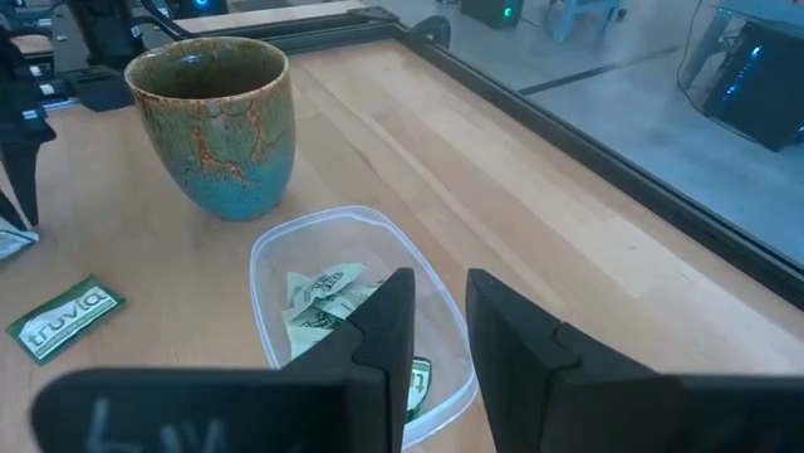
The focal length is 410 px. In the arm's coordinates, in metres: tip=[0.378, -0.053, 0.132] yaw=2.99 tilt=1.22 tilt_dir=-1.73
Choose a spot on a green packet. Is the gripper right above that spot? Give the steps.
Green packet: pixel (45, 331)
Spot straight below the gripper: below the picture
Gap right in the picture ≈ -0.220 m
Gap up in the picture ≈ 0.070 m
Picture right, in the arm's axes = (cos(yaw), sin(yaw)) = (cos(2.99), sin(2.99)) = (-0.989, 0.151)
Picture up, in the arm's axes = (-sin(yaw), cos(yaw)) = (-0.151, -0.989)
Move = gap right × picture right + gap up × picture up = -0.220 × (-0.989, 0.151) + 0.070 × (-0.151, -0.989) = (0.207, -0.102) m
Target = tip + move = (0.378, -0.053) + (0.207, -0.102) = (0.585, -0.155) m
Length of the move = √(0.207² + (-0.102)²) = 0.231 m
Lined up (within 0.02 m)? 0.231 ≥ 0.02, so no
